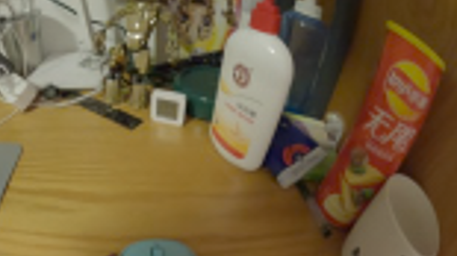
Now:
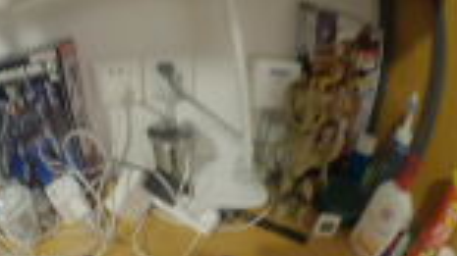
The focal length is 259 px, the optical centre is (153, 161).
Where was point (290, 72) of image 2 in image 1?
out of view
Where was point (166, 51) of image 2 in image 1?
out of view
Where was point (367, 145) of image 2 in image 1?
hidden
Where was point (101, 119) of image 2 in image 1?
out of view
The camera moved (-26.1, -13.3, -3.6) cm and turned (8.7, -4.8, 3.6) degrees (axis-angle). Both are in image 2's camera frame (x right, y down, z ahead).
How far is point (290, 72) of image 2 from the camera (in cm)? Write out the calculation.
In image 1: out of view, so can't triangulate
Depth ≈ 38.4 cm
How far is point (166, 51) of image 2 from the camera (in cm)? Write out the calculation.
In image 1: out of view, so can't triangulate
Depth ≈ 42.7 cm
